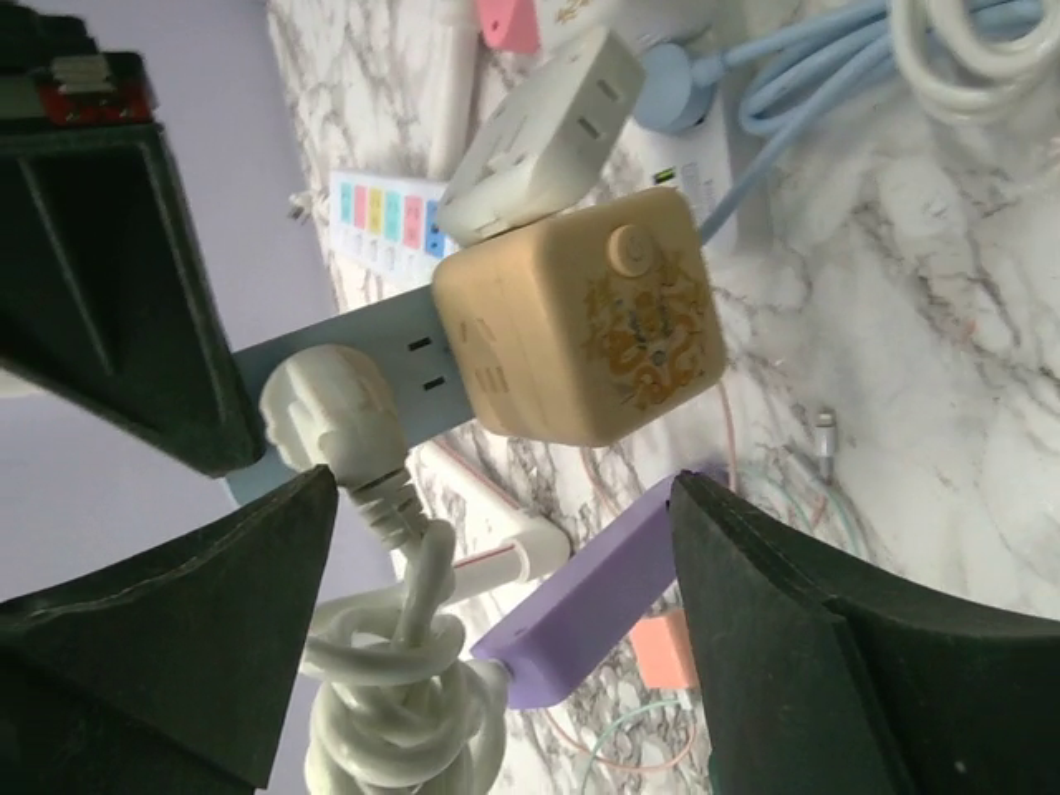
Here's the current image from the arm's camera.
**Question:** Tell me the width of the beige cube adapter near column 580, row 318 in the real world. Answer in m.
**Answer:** Just about 0.075 m.

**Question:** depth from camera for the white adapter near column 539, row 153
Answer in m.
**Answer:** About 0.156 m.

